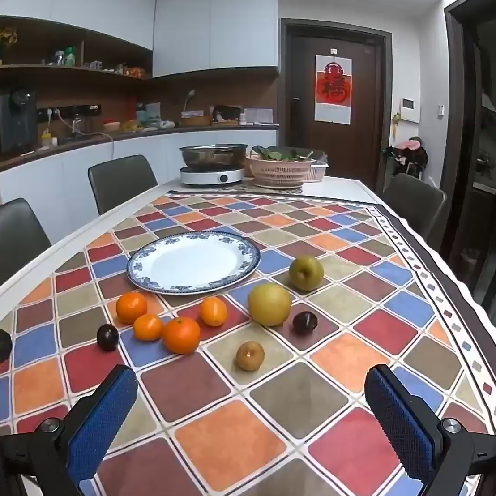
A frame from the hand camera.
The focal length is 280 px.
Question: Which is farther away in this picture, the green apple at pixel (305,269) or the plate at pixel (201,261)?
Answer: The plate.

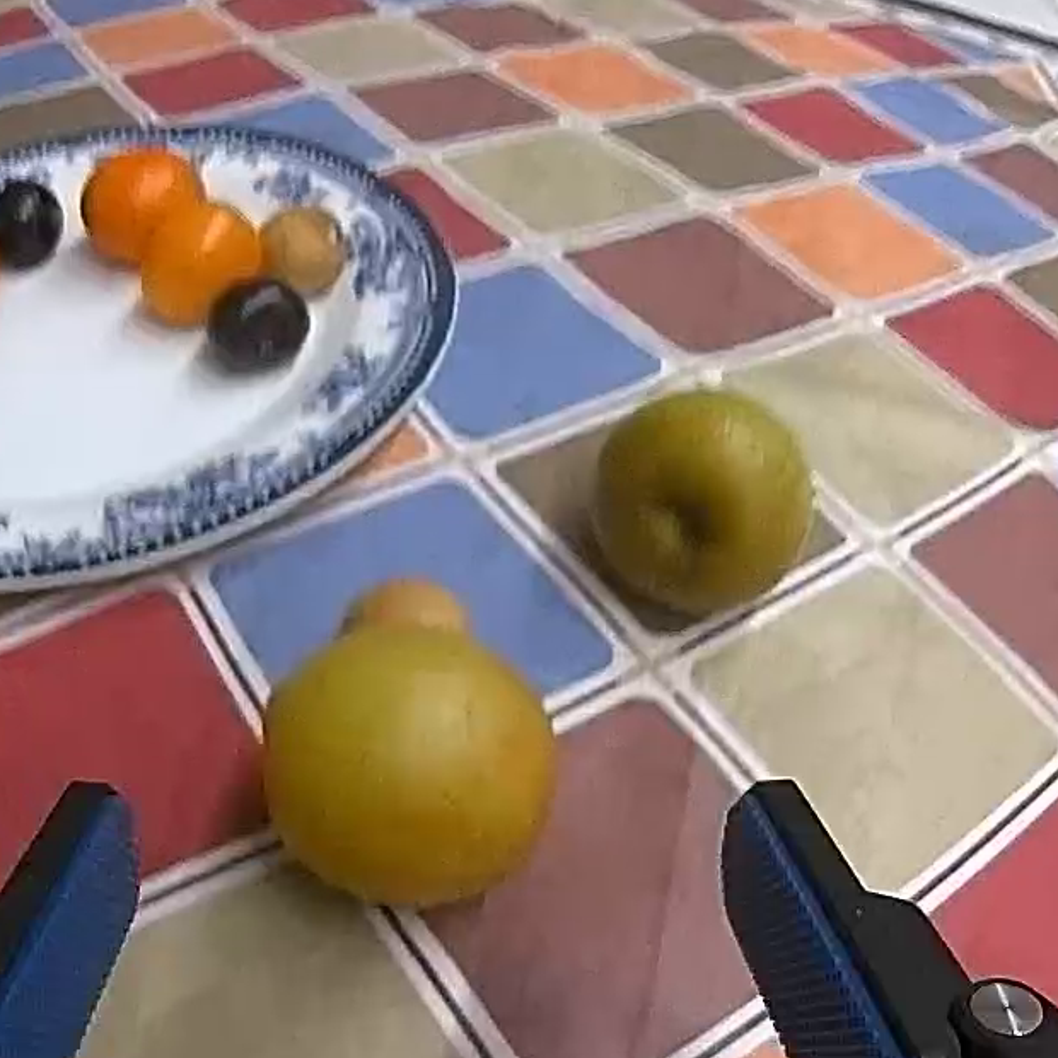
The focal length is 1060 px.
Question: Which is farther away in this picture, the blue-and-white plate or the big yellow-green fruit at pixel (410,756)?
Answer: The blue-and-white plate.

